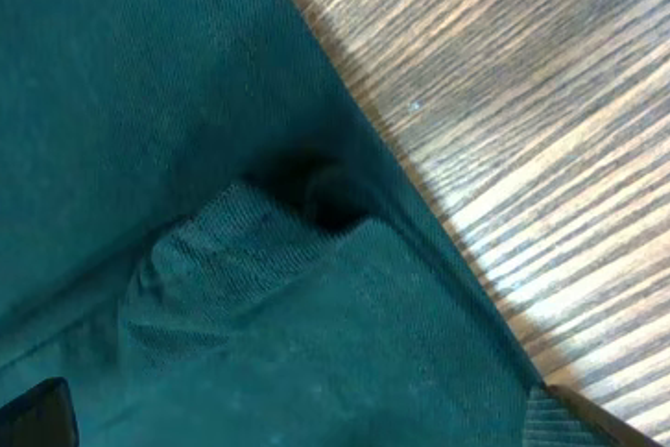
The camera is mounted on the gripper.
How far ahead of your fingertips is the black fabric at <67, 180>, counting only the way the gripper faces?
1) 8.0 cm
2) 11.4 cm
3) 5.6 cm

1

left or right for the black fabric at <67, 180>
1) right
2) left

2

